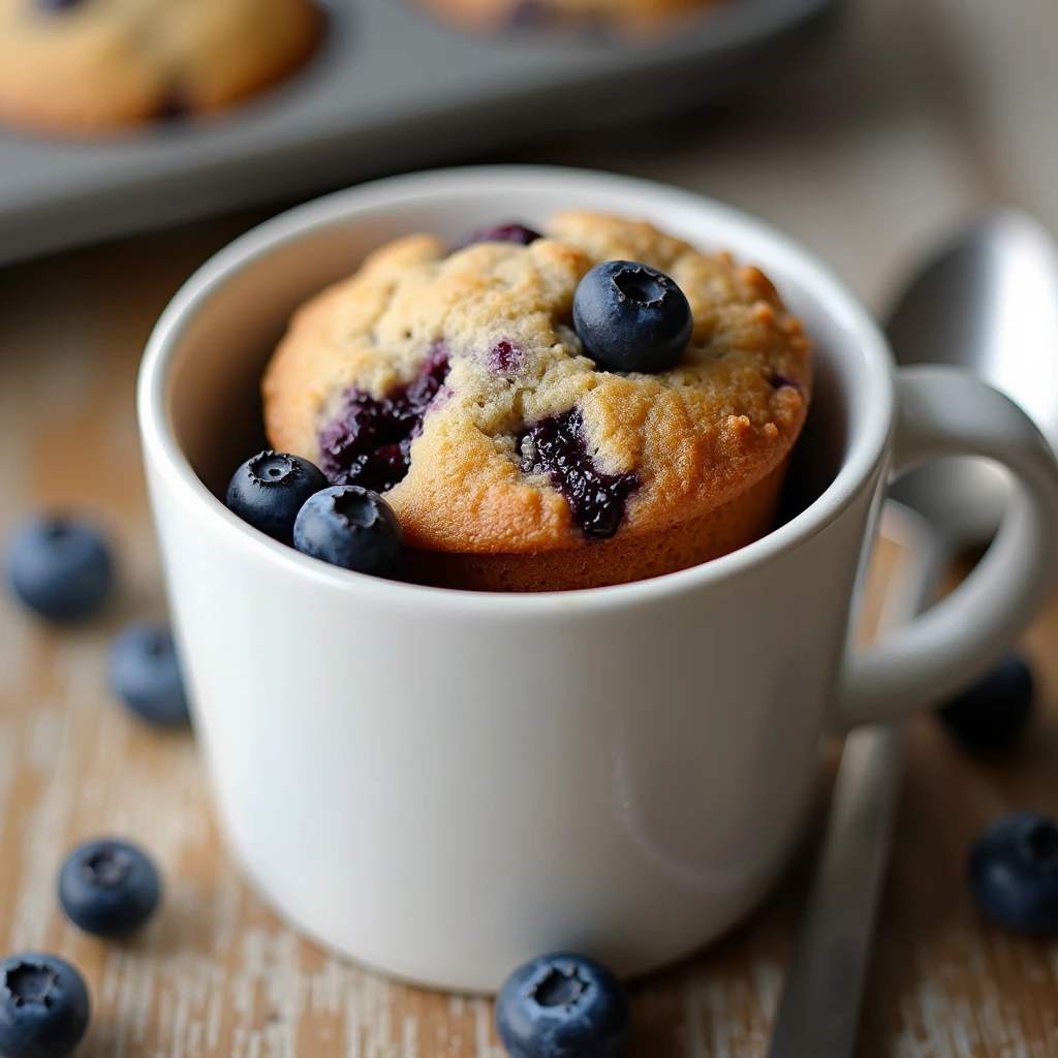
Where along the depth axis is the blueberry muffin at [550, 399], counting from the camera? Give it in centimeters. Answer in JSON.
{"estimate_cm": 24}

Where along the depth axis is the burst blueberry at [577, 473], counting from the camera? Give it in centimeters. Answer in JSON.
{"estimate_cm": 24}

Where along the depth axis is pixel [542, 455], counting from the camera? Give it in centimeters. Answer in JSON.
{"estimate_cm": 24}

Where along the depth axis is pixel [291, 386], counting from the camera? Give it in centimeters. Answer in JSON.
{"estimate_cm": 25}

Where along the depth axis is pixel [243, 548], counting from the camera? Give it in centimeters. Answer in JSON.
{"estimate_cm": 23}

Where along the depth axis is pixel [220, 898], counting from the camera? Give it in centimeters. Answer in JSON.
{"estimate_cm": 28}

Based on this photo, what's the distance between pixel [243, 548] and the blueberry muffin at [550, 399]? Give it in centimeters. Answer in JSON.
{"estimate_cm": 4}

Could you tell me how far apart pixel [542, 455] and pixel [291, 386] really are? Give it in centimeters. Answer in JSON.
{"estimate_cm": 3}

